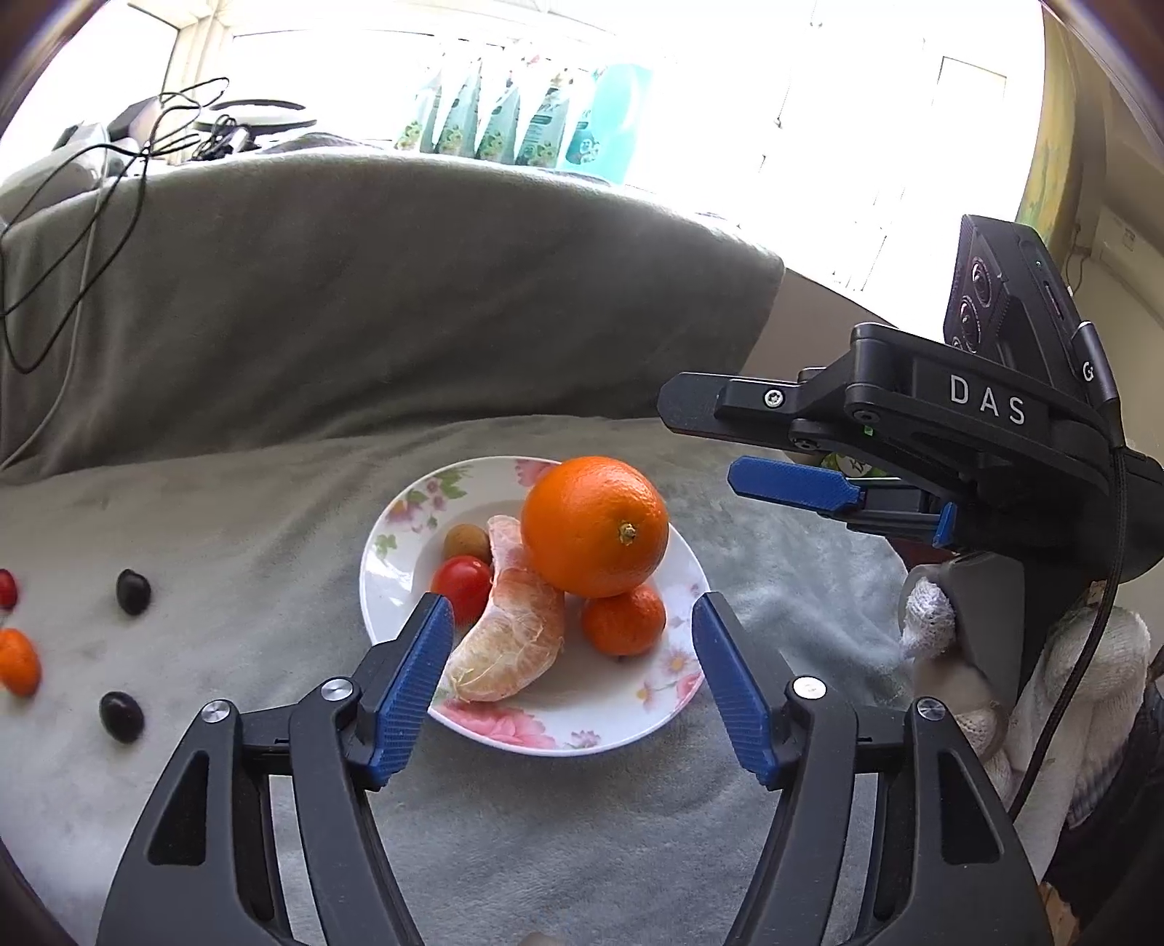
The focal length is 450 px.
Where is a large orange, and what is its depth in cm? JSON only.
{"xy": [591, 517], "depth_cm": 17.3}
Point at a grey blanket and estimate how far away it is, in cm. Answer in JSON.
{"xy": [640, 842], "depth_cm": 14.6}
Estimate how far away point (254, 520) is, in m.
0.216
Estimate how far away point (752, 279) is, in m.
0.391
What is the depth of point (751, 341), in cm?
44.1
